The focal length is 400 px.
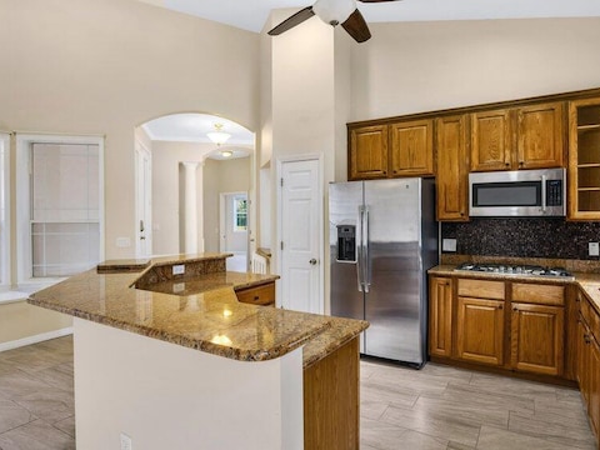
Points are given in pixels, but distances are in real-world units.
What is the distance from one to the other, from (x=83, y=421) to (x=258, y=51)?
5134mm

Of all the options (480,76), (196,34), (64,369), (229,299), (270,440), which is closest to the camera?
(270,440)

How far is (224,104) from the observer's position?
17.7 feet

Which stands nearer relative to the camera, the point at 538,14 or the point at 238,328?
the point at 238,328

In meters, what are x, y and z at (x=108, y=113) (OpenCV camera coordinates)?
(-2.31, -1.34, 4.63)

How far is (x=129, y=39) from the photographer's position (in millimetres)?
4694

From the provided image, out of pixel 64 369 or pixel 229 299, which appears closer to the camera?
pixel 229 299

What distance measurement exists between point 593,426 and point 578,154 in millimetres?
2121

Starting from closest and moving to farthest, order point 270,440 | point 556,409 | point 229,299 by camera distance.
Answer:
point 270,440 < point 229,299 < point 556,409

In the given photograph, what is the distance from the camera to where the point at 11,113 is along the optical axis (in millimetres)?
4101

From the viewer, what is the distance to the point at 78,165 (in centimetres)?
459

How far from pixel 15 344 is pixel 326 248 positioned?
3472mm

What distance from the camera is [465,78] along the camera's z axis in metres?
4.17

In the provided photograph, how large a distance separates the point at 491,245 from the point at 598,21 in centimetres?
219

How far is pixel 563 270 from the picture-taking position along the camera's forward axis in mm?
3617

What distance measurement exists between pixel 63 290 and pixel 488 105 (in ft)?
12.2

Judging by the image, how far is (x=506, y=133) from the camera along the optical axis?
369 centimetres

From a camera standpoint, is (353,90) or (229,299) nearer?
(229,299)

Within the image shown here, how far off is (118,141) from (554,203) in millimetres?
4610

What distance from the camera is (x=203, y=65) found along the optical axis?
521cm

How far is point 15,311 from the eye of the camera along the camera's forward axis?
4058 millimetres

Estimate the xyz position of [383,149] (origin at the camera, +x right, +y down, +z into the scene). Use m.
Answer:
(0.87, -0.80, 4.25)

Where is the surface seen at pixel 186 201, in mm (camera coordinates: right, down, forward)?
(-2625, -534, 9025)
